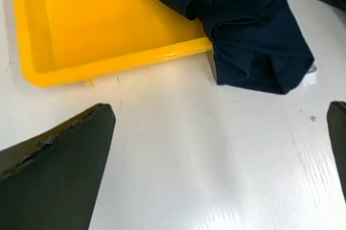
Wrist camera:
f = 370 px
Input: quick check: the yellow tray at pixel (x=67, y=7) left or right of the tool tip
Output: left
Input: Along the gripper's pointing direction, would the yellow tray at pixel (x=67, y=7) lie beyond a 6.9 inches advance?
Output: yes
